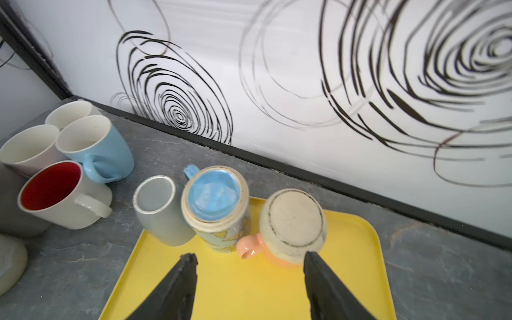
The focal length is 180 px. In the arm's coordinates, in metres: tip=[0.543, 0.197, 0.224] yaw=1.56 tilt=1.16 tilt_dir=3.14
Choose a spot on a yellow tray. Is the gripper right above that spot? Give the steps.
Yellow tray: pixel (250, 291)
Where the gripper would land: (251, 296)
Error right in the image: about -0.002 m
Error up in the image: about 0.005 m
Image right, in the arm's axes = (cos(yaw), sin(yaw)) = (cos(1.56), sin(1.56)) = (0.011, 1.000)
Image up, in the arm's axes = (-sin(yaw), cos(yaw)) = (-1.000, 0.011)
Move = error right * image right + error up * image up = -0.002 * (0.011, 1.000) + 0.005 * (-1.000, 0.011) = (-0.005, -0.002) m
New position = tip + move = (0.543, 0.197) + (-0.005, -0.002) = (0.538, 0.195) m
Distance to move = sqrt((-0.005)^2 + (-0.002)^2) = 0.005 m
Lined up (within 0.02 m)? 0.005 < 0.02, so yes
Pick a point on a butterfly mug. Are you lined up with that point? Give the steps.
Butterfly mug: pixel (215, 194)
Where the gripper would land: (251, 296)
Error right in the image: about -0.042 m
Error up in the image: about 0.088 m
Image right, in the arm's axes = (cos(yaw), sin(yaw)) = (cos(1.56), sin(1.56)) = (0.011, 1.000)
Image up, in the arm's axes = (-sin(yaw), cos(yaw)) = (-1.000, 0.011)
Move = error right * image right + error up * image up = -0.042 * (0.011, 1.000) + 0.088 * (-1.000, 0.011) = (-0.088, -0.041) m
New position = tip + move = (0.543, 0.197) + (-0.088, -0.041) = (0.455, 0.156) m
Distance to move = sqrt((-0.088)^2 + (-0.041)^2) = 0.097 m
Lined up (within 0.02 m)? 0.097 >= 0.02, so no
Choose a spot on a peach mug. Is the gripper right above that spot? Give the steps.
Peach mug: pixel (294, 224)
Where the gripper would land: (251, 296)
Error right in the image: about 0.053 m
Error up in the image: about 0.059 m
Image right, in the arm's axes = (cos(yaw), sin(yaw)) = (cos(1.56), sin(1.56)) = (0.011, 1.000)
Image up, in the arm's axes = (-sin(yaw), cos(yaw)) = (-1.000, 0.011)
Move = error right * image right + error up * image up = 0.053 * (0.011, 1.000) + 0.059 * (-1.000, 0.011) = (-0.058, 0.054) m
New position = tip + move = (0.543, 0.197) + (-0.058, 0.054) = (0.485, 0.251) m
Distance to move = sqrt((-0.058)^2 + 0.054^2) = 0.079 m
Lined up (within 0.02 m)? 0.079 >= 0.02, so no
